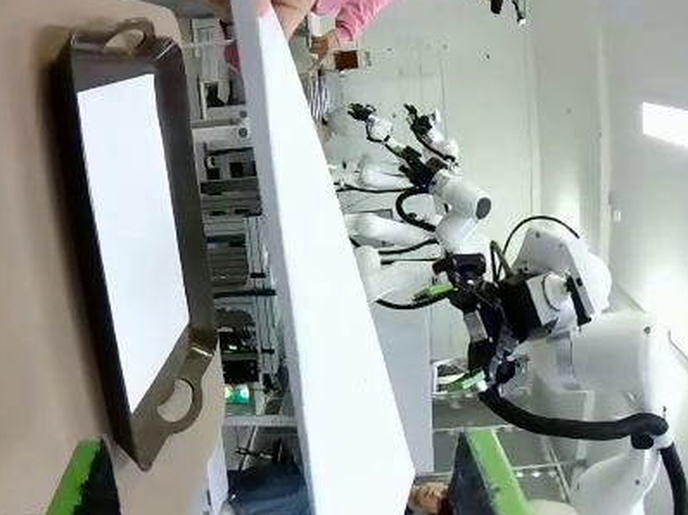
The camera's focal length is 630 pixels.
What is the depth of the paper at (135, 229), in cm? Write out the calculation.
Real span: about 29.9 cm
Edge pixels: (113, 83), (157, 374)
Span in the image = sqrt((157 - 113)^2 + (374 - 83)^2) = 294 px
Distance from the camera = focal length * real span / span in the image = 630 * 29.9 / 294 = 64.1 cm
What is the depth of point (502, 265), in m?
0.653
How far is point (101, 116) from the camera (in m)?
0.539
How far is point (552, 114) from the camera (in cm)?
459.1
